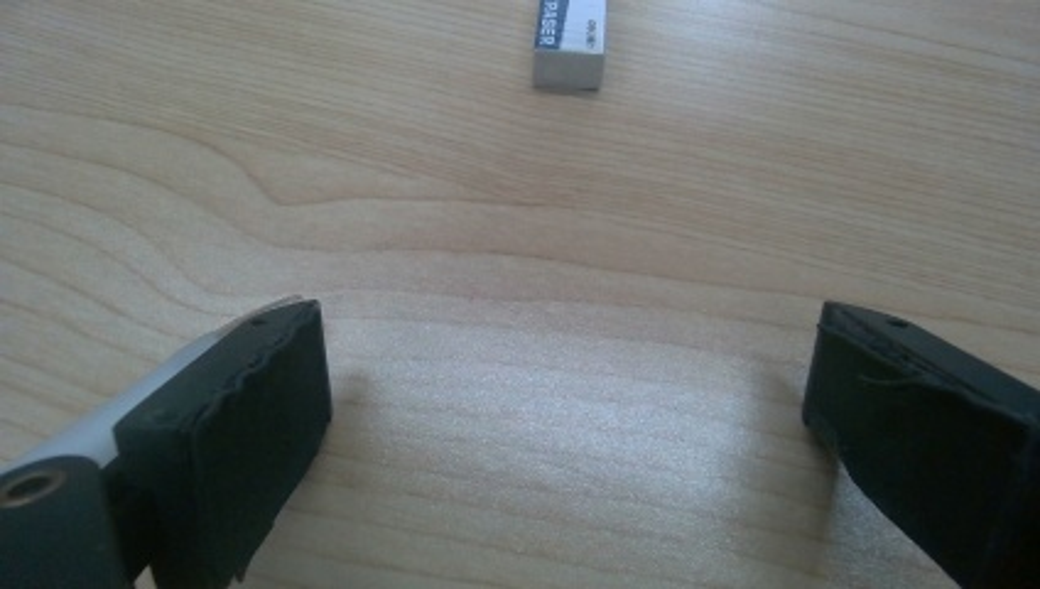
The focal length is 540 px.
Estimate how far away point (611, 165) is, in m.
0.13
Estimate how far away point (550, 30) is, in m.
0.13
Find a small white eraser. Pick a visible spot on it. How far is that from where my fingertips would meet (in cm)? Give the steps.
Where the fingertips would meet: pixel (561, 325), depth ~ 11.2 cm
Small white eraser: pixel (575, 47), depth ~ 12.9 cm
Ahead = object depth - fingertip depth = 12.9 - 11.2 = 1.7 cm
Right of the fingertips ~ 0.5 cm
Down from the fingertips ~ -6.6 cm
Distance = sqrt(ahead**2 + right**2 + down**2) = sqrt(1.7**2 + 0.5**2 + (-6.6)**2) = 6.8 cm
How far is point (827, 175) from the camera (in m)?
0.12
